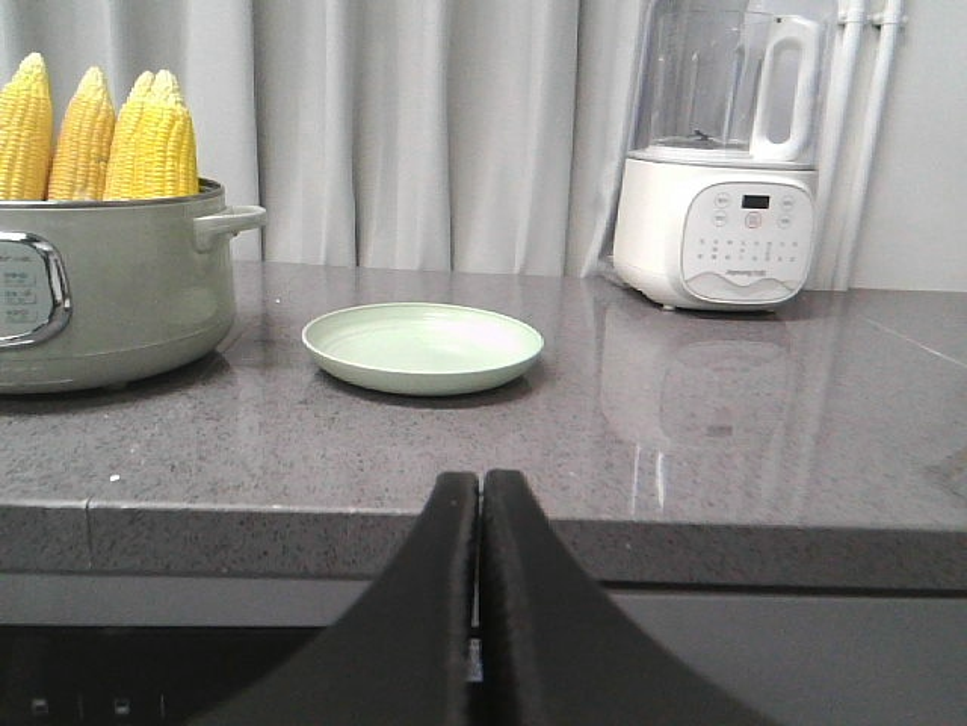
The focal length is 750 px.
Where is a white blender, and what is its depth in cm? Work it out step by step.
Location: (716, 212)
Edges: (631, 150), (814, 168)
Size in pixels = sqrt((814 - 631)**2 + (168 - 150)**2) = 184 px
True size ~ 21.0 cm
Depth = focal length * true size / size in pixels = 750 * 21.0 / 184 = 85.6 cm
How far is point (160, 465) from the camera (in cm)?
43.9
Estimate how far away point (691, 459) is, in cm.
49.0
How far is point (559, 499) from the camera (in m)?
0.428
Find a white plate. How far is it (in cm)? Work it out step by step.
Location: (417, 348)
Edges: (308, 348), (541, 348)
Size in pixels = 541 - 308 = 233 px
True size ~ 18.8 cm
Depth = focal length * true size / size in pixels = 750 * 18.8 / 233 = 60.5 cm
